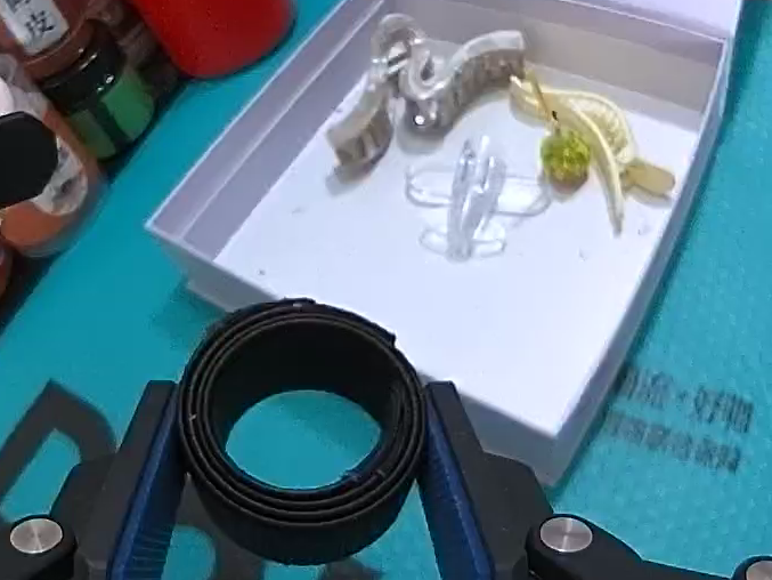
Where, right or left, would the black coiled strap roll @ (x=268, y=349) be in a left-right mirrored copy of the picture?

right

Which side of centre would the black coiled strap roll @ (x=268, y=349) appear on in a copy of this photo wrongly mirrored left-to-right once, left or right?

right

